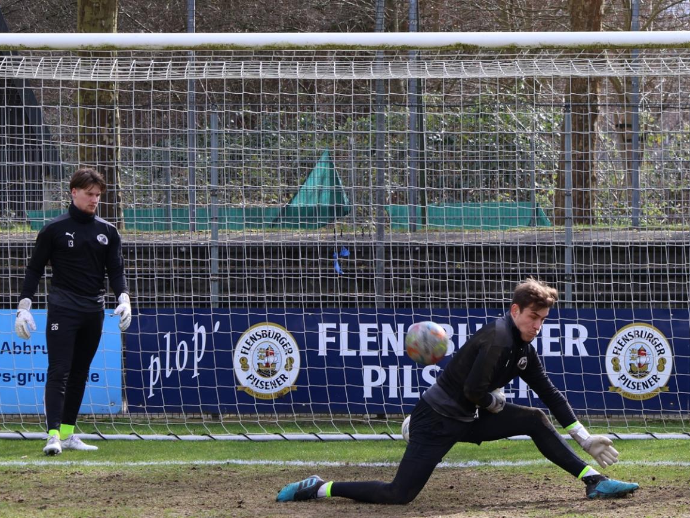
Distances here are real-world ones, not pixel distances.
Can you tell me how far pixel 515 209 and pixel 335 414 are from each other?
10.1ft

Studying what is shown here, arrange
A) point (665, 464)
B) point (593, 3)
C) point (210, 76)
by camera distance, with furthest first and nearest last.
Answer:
point (593, 3), point (210, 76), point (665, 464)

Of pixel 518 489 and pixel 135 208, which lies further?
pixel 135 208

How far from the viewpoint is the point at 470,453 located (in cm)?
1443

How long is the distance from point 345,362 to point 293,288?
7.18ft

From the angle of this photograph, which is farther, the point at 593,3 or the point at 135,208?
the point at 593,3

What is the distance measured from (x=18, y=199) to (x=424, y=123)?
4.43m

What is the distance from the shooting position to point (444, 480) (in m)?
12.5

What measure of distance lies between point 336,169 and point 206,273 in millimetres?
1862

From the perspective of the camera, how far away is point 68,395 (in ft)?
46.6

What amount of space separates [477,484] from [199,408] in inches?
220

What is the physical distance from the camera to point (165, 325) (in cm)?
1727

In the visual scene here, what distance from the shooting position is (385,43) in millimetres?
15132

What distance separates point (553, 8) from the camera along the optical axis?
133ft

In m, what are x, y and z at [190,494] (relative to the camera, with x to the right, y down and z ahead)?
(-1.02, 1.55, 11.58)

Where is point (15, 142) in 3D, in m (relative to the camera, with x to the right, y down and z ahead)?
(-3.84, -1.35, 20.45)

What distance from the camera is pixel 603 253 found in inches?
737

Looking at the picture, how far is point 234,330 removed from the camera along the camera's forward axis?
677 inches

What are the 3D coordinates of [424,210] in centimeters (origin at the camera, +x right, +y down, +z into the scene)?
(84, -52, 1861)

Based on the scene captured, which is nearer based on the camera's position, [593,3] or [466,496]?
[466,496]

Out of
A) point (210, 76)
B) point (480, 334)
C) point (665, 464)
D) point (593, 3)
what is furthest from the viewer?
point (593, 3)

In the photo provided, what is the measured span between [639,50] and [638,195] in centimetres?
173

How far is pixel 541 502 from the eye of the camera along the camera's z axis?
11036mm
